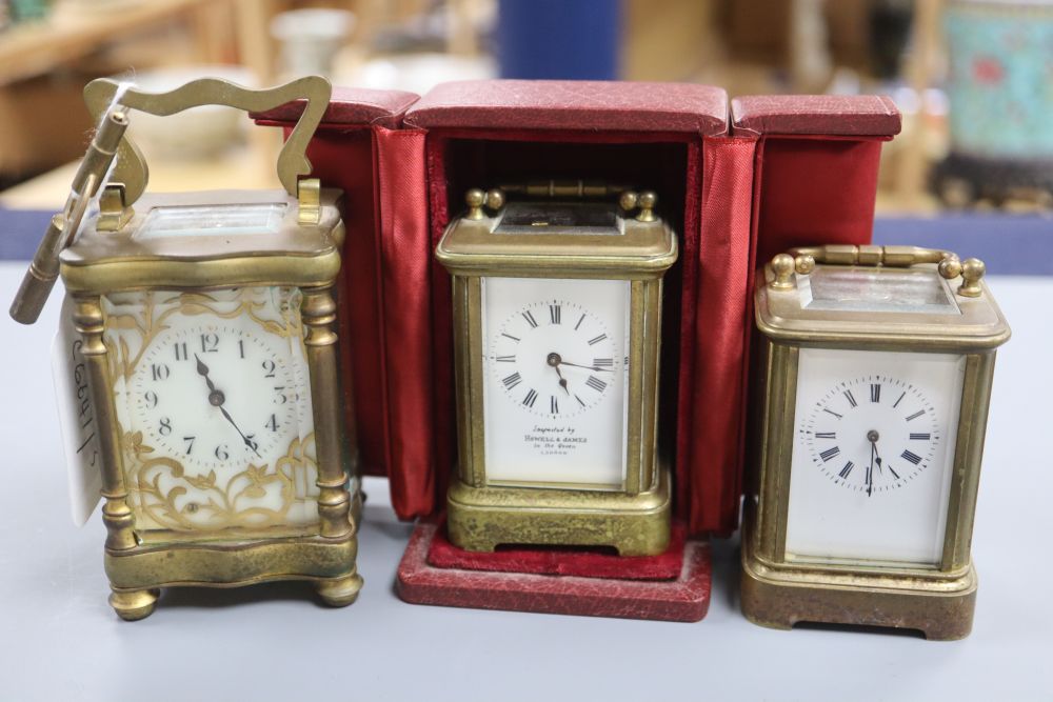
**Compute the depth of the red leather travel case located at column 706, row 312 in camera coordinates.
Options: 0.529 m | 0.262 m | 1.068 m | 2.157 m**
0.529 m

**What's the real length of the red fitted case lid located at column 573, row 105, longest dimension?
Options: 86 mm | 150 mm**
86 mm

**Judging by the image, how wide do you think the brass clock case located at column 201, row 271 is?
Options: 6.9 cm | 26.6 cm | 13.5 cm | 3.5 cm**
6.9 cm

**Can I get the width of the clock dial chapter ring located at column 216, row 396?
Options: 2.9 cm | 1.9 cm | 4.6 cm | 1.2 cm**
4.6 cm

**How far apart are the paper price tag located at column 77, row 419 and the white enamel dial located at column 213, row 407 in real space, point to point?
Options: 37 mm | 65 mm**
37 mm

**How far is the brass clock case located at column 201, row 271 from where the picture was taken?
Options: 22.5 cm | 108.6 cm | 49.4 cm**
49.4 cm

